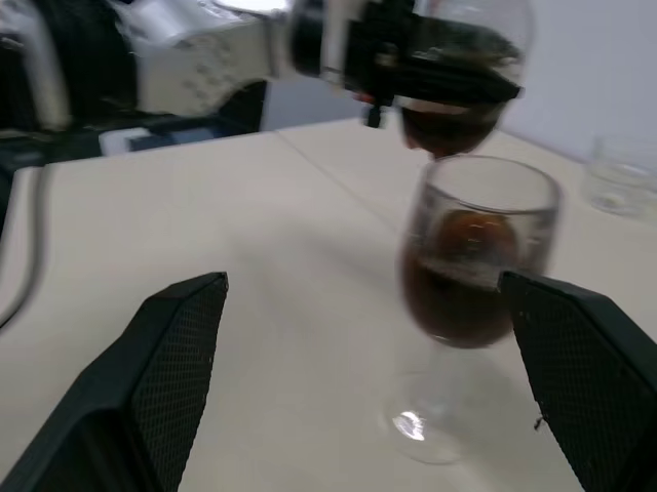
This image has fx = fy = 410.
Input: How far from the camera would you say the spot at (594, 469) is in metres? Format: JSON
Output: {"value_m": 0.069}
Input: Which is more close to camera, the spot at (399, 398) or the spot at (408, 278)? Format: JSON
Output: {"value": "spot at (408, 278)"}
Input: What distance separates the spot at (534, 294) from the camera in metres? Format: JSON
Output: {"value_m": 0.088}
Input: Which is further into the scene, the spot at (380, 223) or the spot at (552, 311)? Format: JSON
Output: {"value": "spot at (380, 223)"}
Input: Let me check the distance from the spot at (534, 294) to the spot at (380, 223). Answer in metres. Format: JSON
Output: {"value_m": 0.387}
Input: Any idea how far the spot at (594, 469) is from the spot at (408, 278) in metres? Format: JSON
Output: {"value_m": 0.132}
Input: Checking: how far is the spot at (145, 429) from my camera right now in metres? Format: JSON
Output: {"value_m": 0.060}
